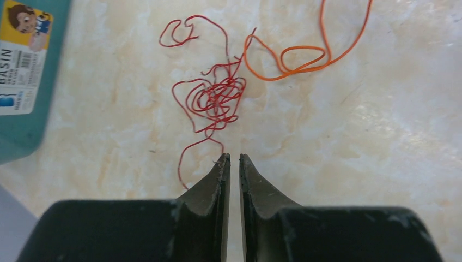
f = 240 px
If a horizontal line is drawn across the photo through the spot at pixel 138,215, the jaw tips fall above it.
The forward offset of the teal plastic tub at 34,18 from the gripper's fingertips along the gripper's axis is 0.173 m.
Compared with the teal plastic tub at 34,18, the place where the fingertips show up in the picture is lower.
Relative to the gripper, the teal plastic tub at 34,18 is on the left.
